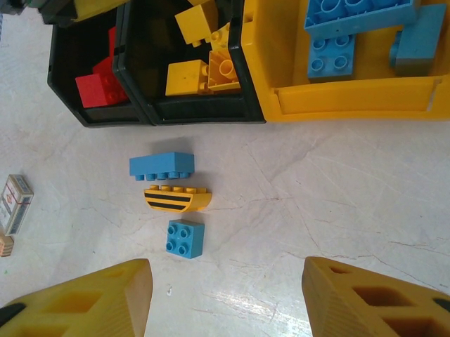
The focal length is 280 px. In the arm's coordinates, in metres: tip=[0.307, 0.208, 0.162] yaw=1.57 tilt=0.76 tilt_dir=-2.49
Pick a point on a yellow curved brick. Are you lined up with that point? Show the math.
Yellow curved brick: pixel (177, 199)
Going straight down, the gripper lands at: (318, 232)
Error right in the image ≈ -0.120 m
Error up in the image ≈ 0.028 m
Image right, in the arm's axes = (cos(yaw), sin(yaw)) = (cos(1.57), sin(1.57)) = (0.001, 1.000)
Image up, in the arm's axes = (-sin(yaw), cos(yaw)) = (-1.000, 0.001)
Move = error right × image right + error up × image up = -0.120 × (0.001, 1.000) + 0.028 × (-1.000, 0.001) = (-0.028, -0.120) m
Target = tip + move = (0.307, 0.208) + (-0.028, -0.120) = (0.279, 0.088) m
Distance to move = √((-0.028)² + (-0.120)²) = 0.123 m
Lined up (within 0.02 m)? 0.123 ≥ 0.02, so no
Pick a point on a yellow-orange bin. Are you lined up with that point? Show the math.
Yellow-orange bin: pixel (351, 98)
Going straight down, the gripper lands at: (318, 232)
Error right in the image ≈ 0.034 m
Error up in the image ≈ 0.090 m
Image right, in the arm's axes = (cos(yaw), sin(yaw)) = (cos(1.57), sin(1.57)) = (0.001, 1.000)
Image up, in the arm's axes = (-sin(yaw), cos(yaw)) = (-1.000, 0.001)
Move = error right × image right + error up × image up = 0.034 × (0.001, 1.000) + 0.090 × (-1.000, 0.001) = (-0.090, 0.034) m
Target = tip + move = (0.307, 0.208) + (-0.090, 0.034) = (0.217, 0.242) m
Distance to move = √((-0.090)² + 0.034²) = 0.096 m
Lined up (within 0.02 m)? 0.096 ≥ 0.02, so no
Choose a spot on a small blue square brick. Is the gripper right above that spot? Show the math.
Small blue square brick: pixel (185, 239)
Going straight down, the gripper lands at: (318, 232)
Error right in the image ≈ -0.120 m
Error up in the image ≈ -0.010 m
Image right, in the arm's axes = (cos(yaw), sin(yaw)) = (cos(1.57), sin(1.57)) = (0.001, 1.000)
Image up, in the arm's axes = (-sin(yaw), cos(yaw)) = (-1.000, 0.001)
Move = error right × image right + error up × image up = -0.120 × (0.001, 1.000) + (-0.010) × (-1.000, 0.001) = (0.010, -0.120) m
Target = tip + move = (0.307, 0.208) + (0.010, -0.120) = (0.317, 0.088) m
Distance to move = √(0.010² + (-0.120)²) = 0.120 m
Lined up (within 0.02 m)? 0.120 ≥ 0.02, so no
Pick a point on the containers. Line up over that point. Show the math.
Containers: pixel (151, 112)
Going straight down, the gripper lands at: (318, 232)
Error right in the image ≈ -0.139 m
Error up in the image ≈ 0.110 m
Image right, in the arm's axes = (cos(yaw), sin(yaw)) = (cos(1.57), sin(1.57)) = (0.001, 1.000)
Image up, in the arm's axes = (-sin(yaw), cos(yaw)) = (-1.000, 0.001)
Move = error right × image right + error up × image up = -0.139 × (0.001, 1.000) + 0.110 × (-1.000, 0.001) = (-0.110, -0.139) m
Target = tip + move = (0.307, 0.208) + (-0.110, -0.139) = (0.197, 0.069) m
Distance to move = √((-0.110)² + (-0.139)²) = 0.177 m
Lined up already (within 0.02 m)? 0.177 ≥ 0.02, so no
